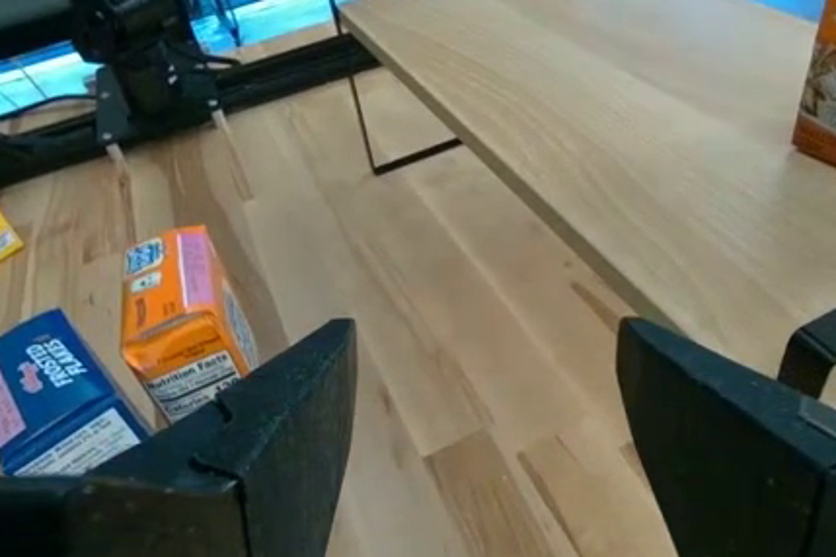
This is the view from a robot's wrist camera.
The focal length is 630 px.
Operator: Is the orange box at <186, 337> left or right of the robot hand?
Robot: Left.
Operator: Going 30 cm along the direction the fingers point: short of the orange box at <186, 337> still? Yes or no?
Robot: No.
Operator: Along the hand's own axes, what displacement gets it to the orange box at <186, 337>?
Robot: Left: 11.2 cm, down: 7.5 cm, forward: 13.0 cm.
